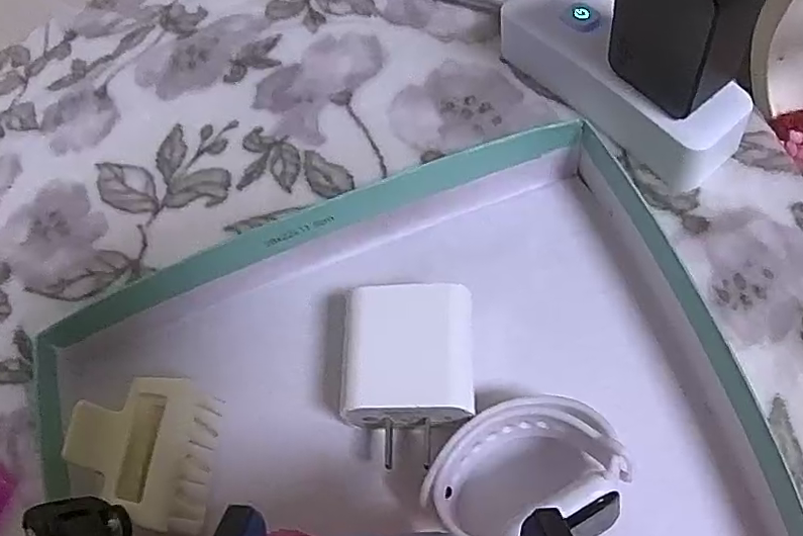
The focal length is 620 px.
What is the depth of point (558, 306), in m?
0.221
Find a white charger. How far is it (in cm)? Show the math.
Location: (406, 353)
Edge pixels: (343, 376), (472, 376)
Size in the image = 472 − 343 = 129 px
Physical size ≈ 4.0 cm
Depth = focal length × physical size ÷ size in the image = 620 × 4.0 ÷ 129 = 19.2 cm
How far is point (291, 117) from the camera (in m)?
0.279
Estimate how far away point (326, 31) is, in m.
0.297
